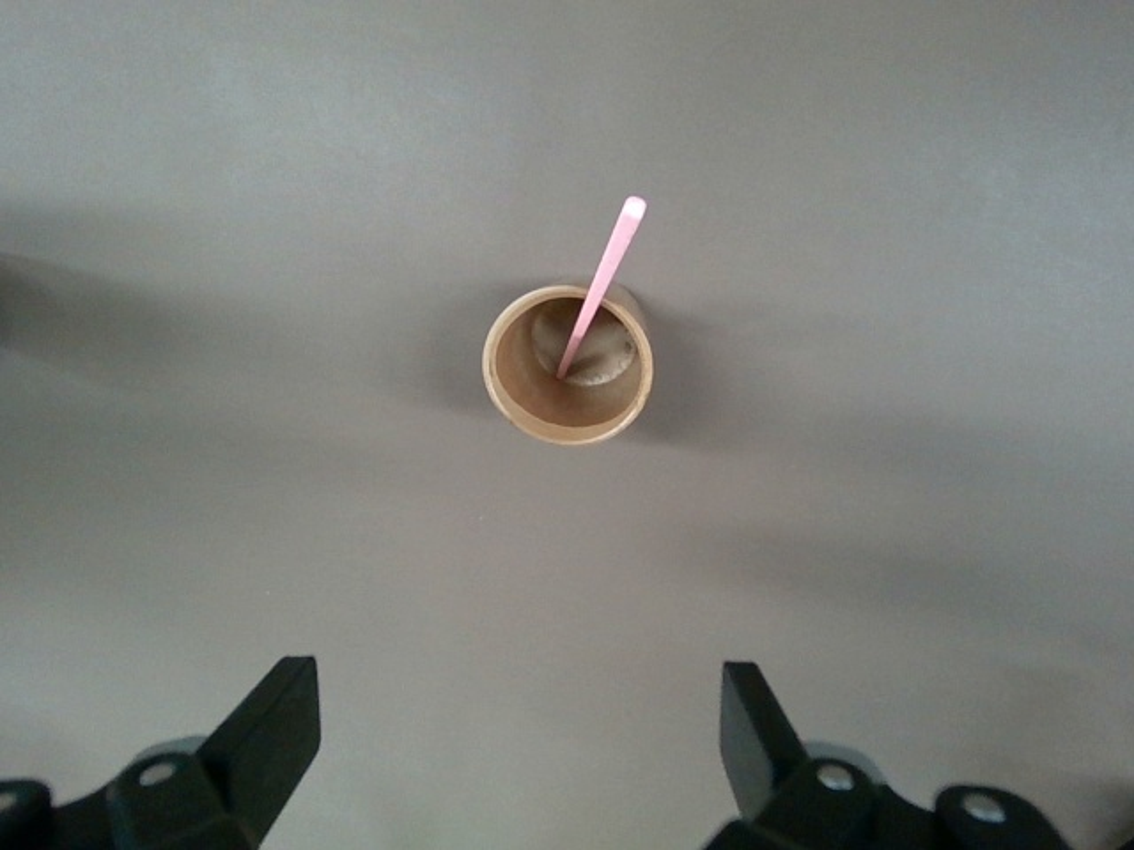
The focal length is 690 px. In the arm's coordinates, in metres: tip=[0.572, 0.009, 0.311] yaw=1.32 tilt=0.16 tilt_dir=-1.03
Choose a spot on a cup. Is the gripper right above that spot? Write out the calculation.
Cup: pixel (585, 408)
Spot straight below the gripper: (601, 410)
Offset right in the image ≈ -0.006 m
Offset up in the image ≈ 0.015 m
Image right, in the arm's axes = (cos(yaw), sin(yaw)) = (cos(1.32), sin(1.32)) = (0.248, 0.969)
Image up, in the arm's axes = (-sin(yaw), cos(yaw)) = (-0.969, 0.248)
Move = offset right × image right + offset up × image up = -0.006 × (0.248, 0.969) + 0.015 × (-0.969, 0.248) = (-0.016, -0.002) m
Target = tip + move = (0.572, 0.009) + (-0.016, -0.002) = (0.556, 0.007) m
Distance to move = √((-0.016)² + (-0.002)²) = 0.016 m
Lined up (within 0.02 m)? 0.016 < 0.02, so yes
